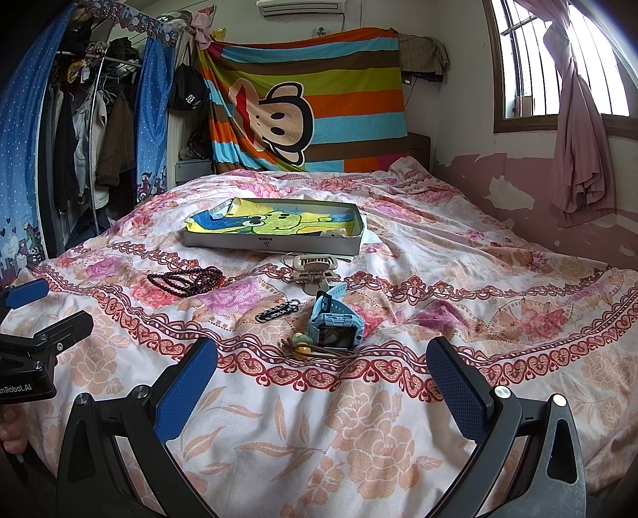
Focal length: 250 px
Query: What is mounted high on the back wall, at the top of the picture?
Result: An air conditioner
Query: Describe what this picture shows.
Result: Black grippers with blue pads reach over a bed with a floral cover, where a shallow box and some small items lie, in a room with hanging clothes and a curtained window.
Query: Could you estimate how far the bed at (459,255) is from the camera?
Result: Approximately 43.5 centimeters
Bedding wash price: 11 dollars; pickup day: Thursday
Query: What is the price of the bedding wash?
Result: 11 dollars
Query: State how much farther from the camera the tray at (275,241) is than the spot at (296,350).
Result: Approximately 18.3 centimeters
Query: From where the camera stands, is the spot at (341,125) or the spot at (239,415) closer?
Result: The spot at (239,415)
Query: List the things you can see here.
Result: Bed, floral bedding, shallow box, hair clip, blue watch, dark braided cord, striped monkey blanket, hanging clothes, curtains, window, air conditioner, grippers
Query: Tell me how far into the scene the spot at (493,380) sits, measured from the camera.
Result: Approximately 17.2 centimeters
